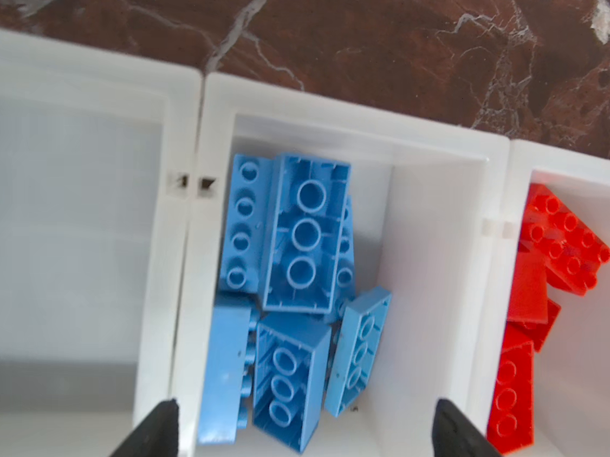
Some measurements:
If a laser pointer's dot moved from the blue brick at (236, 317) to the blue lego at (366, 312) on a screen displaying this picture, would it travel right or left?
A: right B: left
A
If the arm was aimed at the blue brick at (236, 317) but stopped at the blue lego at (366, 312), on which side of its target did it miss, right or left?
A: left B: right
B
